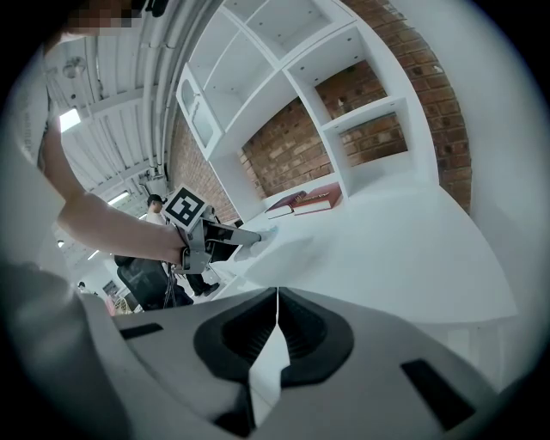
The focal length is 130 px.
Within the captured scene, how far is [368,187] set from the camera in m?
0.40

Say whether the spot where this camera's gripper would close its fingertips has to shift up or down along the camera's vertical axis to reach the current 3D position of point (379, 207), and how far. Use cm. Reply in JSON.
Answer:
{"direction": "up", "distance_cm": 9.1}

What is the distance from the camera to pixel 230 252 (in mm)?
291

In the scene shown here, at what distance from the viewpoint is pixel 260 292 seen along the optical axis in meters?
0.10

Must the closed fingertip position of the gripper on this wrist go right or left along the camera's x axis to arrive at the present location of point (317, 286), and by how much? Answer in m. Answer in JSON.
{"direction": "right", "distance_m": 0.072}

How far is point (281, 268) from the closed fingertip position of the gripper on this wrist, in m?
0.17

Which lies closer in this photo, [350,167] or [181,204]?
[181,204]

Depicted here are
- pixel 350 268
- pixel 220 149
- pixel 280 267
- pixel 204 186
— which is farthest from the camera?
pixel 204 186

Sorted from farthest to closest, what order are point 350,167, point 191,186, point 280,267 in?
point 191,186
point 350,167
point 280,267

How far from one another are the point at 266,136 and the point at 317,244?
2.654 feet

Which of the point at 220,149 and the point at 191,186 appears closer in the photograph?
the point at 220,149

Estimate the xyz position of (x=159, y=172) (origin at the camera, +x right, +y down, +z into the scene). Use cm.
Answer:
(-276.0, -117.9, 235.0)

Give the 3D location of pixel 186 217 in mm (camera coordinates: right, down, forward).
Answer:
(-151, -7, 193)

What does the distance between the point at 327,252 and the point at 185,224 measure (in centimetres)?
26.8

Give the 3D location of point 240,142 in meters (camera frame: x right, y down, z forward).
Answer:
(-0.237, -0.526, 0.762)

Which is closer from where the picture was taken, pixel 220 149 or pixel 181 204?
pixel 181 204

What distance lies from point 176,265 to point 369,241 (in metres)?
0.37

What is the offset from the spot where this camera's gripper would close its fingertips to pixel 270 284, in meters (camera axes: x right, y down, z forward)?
(-0.005, 0.071, 0.135)

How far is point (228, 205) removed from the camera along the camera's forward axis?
1.59 metres

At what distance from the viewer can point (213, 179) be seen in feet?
4.85

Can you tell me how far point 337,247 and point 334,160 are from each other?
10.93 inches

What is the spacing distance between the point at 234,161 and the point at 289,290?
1.00 m

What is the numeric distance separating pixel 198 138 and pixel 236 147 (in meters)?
0.27

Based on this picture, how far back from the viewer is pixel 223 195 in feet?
5.05

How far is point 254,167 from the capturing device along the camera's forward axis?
3.241 ft

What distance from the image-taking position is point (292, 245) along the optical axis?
0.34m

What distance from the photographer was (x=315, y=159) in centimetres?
68.3
